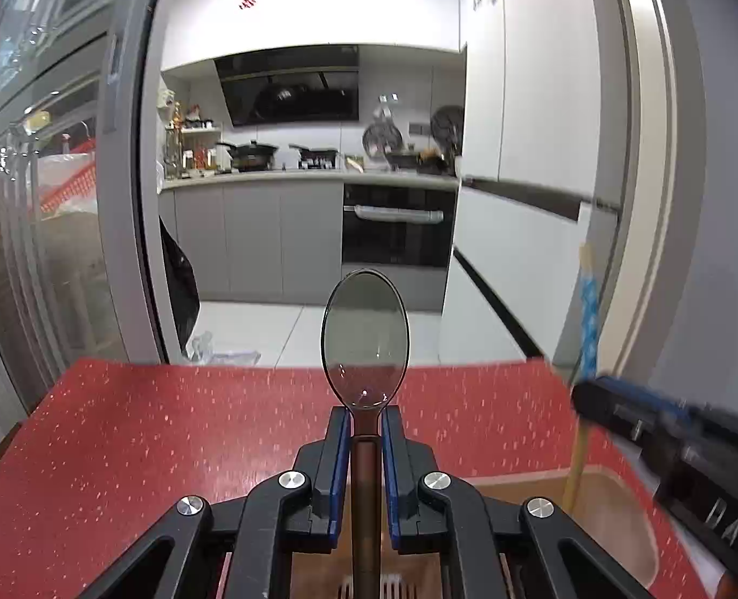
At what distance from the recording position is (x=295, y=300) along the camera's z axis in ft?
6.303

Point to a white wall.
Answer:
(714, 232)

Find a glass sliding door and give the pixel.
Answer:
(40, 232)

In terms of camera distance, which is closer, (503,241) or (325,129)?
(503,241)

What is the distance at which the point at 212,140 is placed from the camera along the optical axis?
1.942m

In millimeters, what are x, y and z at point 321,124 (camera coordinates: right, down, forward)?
(-312, -1167, 1980)

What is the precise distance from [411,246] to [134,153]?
1557 mm

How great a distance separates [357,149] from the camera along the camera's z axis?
204.8 centimetres

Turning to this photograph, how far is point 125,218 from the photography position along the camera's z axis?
331mm

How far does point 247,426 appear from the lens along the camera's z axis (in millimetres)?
315

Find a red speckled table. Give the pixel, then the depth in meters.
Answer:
[148,447], 0.263 meters

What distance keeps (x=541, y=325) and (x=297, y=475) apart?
575 mm

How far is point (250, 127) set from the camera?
196.8 centimetres

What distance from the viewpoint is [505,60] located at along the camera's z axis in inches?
25.76

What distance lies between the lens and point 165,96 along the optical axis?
5.209 feet

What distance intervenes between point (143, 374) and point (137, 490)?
211 millimetres

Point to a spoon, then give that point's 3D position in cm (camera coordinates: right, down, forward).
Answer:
(365, 340), at (-0.1, 1.5, 11.8)

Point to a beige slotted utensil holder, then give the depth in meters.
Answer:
(617, 523), 0.100 meters

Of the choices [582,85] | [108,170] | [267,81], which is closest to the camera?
[108,170]

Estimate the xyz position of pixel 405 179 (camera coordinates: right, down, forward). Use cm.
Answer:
(18.9, -62.9, 164.8)

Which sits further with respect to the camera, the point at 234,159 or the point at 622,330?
the point at 234,159

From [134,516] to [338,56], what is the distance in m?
2.097
